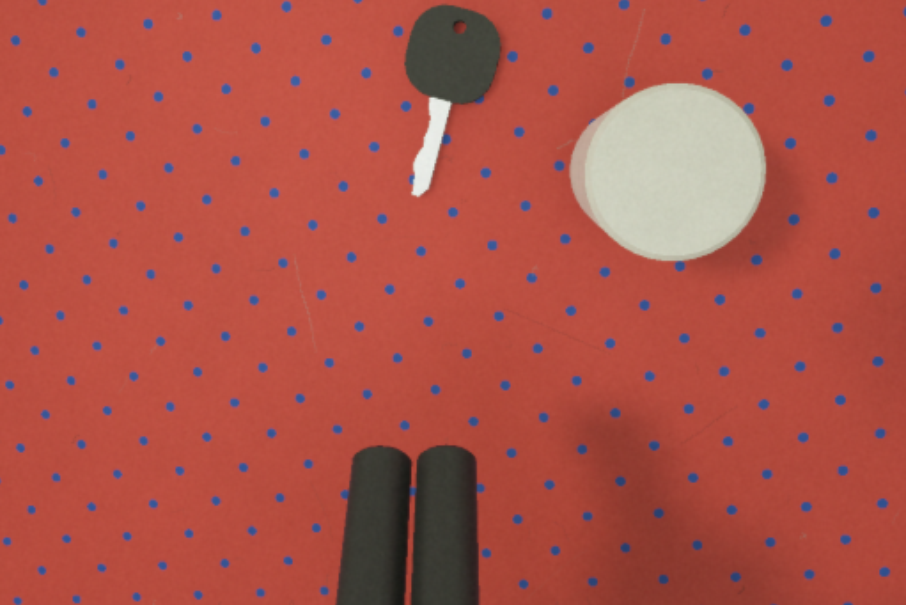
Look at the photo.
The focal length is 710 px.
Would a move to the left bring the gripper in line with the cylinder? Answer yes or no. No
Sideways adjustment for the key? 5 millimetres right
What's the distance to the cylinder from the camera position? 154 millimetres
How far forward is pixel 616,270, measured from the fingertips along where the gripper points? 86 millimetres
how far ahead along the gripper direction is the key 124 millimetres
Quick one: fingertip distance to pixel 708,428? 128 millimetres
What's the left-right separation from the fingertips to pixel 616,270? 57 millimetres right
